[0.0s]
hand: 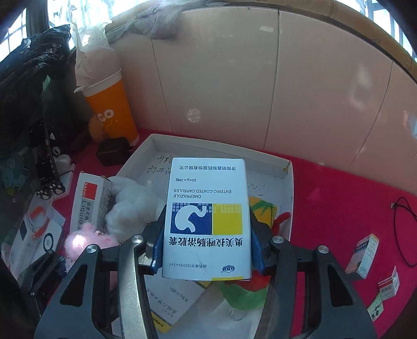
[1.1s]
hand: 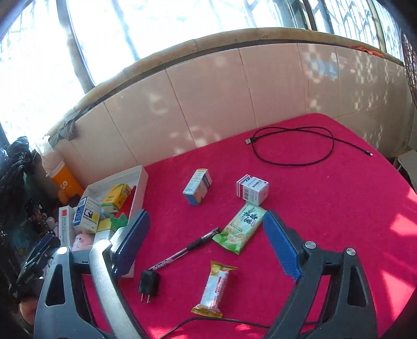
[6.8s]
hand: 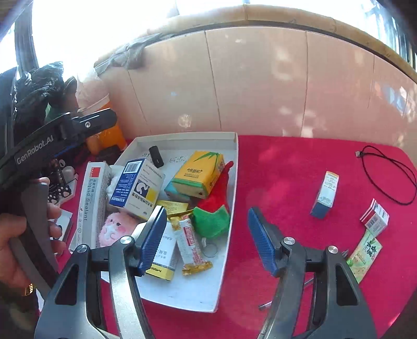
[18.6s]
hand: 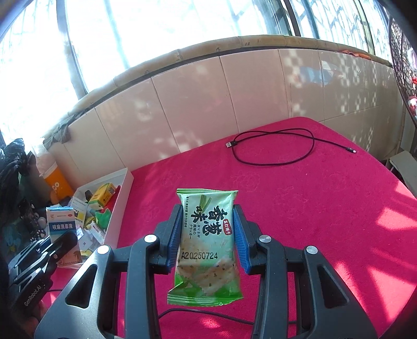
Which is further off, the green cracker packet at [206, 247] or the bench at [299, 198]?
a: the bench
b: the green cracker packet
a
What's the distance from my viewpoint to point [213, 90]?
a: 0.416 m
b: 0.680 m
a
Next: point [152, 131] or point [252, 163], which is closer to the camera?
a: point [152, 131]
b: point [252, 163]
b
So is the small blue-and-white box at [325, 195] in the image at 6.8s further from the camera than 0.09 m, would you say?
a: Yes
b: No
a
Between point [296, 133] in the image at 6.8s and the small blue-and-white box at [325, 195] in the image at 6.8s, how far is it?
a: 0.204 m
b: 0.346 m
a
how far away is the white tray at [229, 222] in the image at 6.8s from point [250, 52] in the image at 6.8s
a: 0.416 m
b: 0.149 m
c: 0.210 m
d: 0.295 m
d
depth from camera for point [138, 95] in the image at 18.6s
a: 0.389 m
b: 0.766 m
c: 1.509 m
a
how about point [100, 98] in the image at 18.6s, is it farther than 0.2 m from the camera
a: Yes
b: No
a
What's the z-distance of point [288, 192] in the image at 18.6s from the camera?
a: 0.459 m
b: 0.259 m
b
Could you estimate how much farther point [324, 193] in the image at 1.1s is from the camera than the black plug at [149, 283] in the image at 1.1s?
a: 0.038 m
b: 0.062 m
a
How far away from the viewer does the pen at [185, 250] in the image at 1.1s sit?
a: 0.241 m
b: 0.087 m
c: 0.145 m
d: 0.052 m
a
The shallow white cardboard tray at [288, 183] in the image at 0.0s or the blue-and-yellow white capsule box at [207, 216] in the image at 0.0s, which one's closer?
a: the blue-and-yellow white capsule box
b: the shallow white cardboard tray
a
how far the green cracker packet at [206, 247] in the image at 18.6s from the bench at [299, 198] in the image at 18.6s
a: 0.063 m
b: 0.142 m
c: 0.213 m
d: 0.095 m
c
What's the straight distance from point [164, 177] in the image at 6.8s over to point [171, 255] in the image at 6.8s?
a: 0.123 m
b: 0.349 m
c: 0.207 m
a
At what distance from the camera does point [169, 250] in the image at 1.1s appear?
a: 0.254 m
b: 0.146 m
a
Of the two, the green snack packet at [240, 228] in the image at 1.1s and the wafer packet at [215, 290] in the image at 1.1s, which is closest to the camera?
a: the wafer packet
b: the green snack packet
a
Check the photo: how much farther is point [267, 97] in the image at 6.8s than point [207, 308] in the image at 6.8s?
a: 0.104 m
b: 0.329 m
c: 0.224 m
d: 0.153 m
d
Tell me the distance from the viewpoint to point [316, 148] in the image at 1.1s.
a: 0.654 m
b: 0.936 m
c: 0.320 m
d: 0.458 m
c
